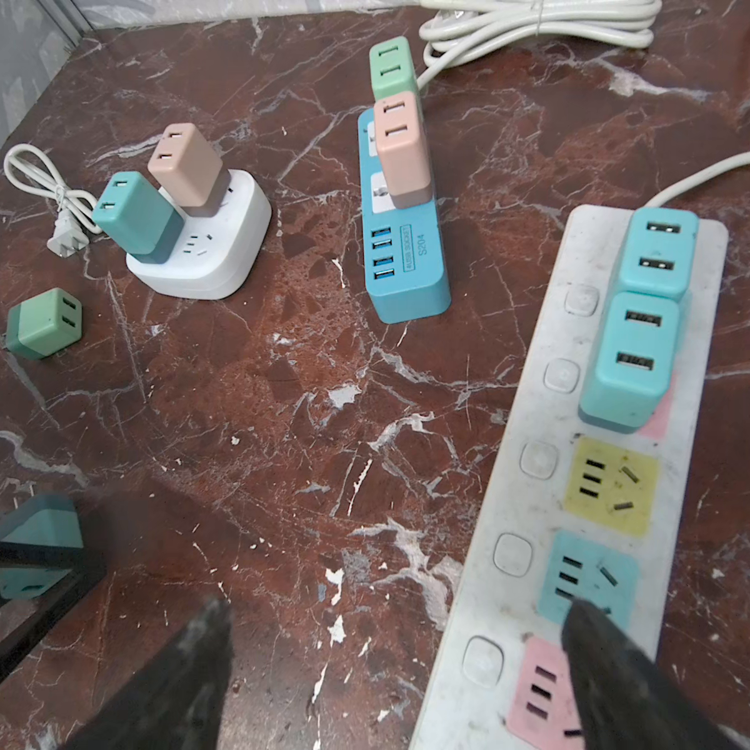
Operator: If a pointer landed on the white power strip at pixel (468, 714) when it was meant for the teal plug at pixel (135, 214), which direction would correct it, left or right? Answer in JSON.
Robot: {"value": "left"}
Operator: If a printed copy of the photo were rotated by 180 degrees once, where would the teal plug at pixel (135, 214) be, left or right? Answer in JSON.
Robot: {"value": "right"}
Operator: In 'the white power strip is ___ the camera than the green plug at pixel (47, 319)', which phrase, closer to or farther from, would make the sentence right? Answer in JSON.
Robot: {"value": "closer to"}
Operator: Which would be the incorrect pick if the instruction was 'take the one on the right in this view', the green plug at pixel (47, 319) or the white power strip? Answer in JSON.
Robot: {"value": "the green plug"}
